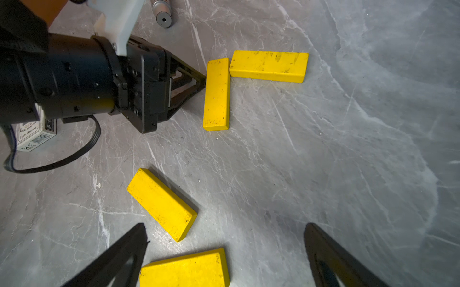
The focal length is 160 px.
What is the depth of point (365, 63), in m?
0.179
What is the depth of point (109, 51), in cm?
12.7
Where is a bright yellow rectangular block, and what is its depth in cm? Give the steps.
Position in the image: (216, 116)
Edges: (215, 130), (218, 59)
Apparent size = √((218 − 215)² + (130 − 59)²) = 71 px
True size ≈ 9.2 cm
Distance = focal length × true size ÷ apparent size = 160 × 9.2 ÷ 71 = 20.7 cm
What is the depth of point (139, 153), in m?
0.226
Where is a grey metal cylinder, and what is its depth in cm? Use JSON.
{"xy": [162, 17], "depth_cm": 26.3}
